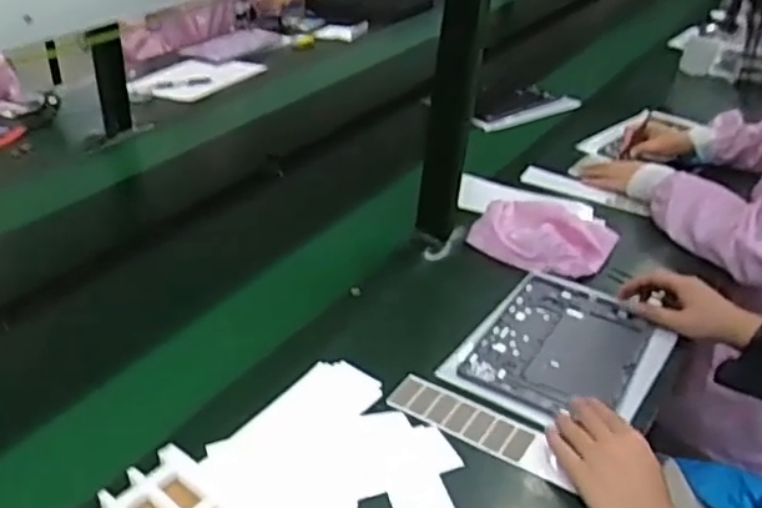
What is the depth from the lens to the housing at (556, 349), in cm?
89.2
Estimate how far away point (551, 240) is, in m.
1.05
